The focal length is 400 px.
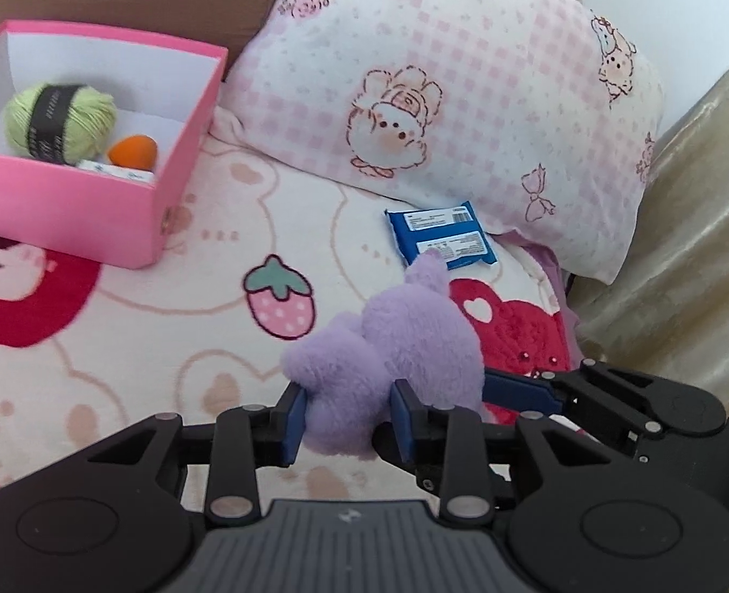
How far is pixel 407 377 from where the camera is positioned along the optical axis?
0.16 metres

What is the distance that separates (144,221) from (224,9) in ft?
1.00

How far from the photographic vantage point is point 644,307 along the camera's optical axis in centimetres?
69.0

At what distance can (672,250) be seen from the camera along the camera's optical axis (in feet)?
2.03

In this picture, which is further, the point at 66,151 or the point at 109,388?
the point at 66,151

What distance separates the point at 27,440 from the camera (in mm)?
187

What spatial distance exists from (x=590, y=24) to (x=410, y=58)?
282 millimetres

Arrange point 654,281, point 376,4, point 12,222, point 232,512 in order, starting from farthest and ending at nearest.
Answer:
1. point 654,281
2. point 376,4
3. point 12,222
4. point 232,512

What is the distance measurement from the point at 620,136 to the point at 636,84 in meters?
0.09

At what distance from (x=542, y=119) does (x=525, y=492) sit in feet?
1.63

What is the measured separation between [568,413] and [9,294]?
38.8cm

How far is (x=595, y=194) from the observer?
0.50 meters

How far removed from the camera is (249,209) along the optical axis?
0.38 meters

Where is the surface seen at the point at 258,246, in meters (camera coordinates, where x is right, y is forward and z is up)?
(-0.097, 0.359, 0.046)

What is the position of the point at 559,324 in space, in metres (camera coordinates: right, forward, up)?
(0.251, 0.473, -0.036)

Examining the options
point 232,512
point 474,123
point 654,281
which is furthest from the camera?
point 654,281

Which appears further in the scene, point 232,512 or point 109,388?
point 109,388

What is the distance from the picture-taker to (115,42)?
0.950 ft

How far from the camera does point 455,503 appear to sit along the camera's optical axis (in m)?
0.06

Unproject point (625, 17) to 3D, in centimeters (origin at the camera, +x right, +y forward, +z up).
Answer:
(46.1, 45.7, 48.1)

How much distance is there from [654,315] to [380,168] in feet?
2.12

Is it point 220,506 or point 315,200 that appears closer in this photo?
point 220,506

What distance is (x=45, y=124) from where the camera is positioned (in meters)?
0.25
